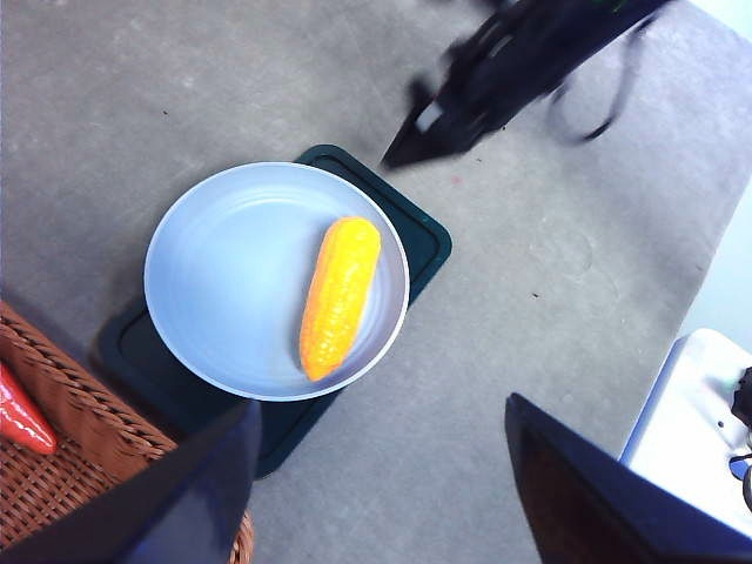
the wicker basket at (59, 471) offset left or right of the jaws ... 21.6 cm to the left.
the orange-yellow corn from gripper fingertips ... 29.4 cm.
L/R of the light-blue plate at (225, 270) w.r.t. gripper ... Left.
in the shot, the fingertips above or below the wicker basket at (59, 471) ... Above.
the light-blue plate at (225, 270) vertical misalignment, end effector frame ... 7.5 cm down.
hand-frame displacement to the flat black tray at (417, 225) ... 2.9 cm to the right, then 5.2 cm down, then 37.9 cm forward.
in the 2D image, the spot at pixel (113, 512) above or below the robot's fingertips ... Below.
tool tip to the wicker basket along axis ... 18.3 cm.
